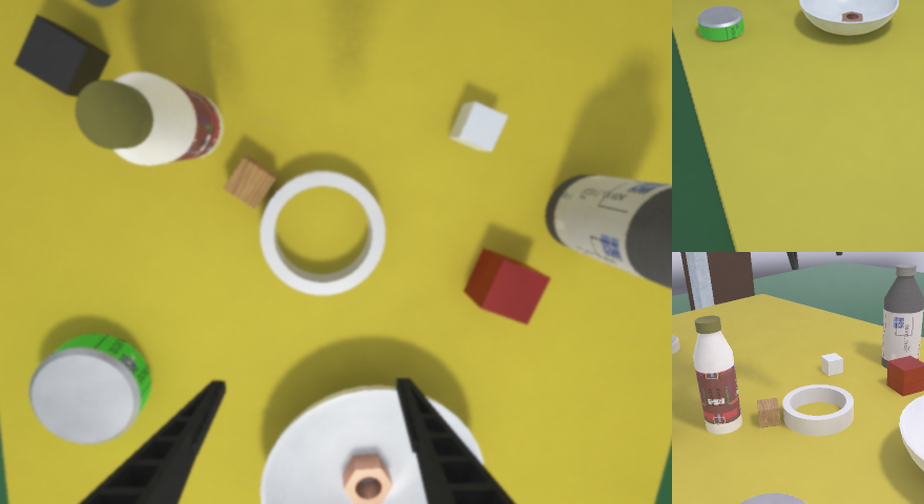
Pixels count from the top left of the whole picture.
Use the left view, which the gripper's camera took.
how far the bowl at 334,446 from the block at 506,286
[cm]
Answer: 21.1 centimeters
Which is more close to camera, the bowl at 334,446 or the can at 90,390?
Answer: the can
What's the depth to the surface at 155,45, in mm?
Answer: 331 millimeters
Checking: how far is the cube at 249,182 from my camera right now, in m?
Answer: 0.331 meters
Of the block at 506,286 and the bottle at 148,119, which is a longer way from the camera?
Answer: the block
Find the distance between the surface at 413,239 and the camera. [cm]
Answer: 37.8 centimeters
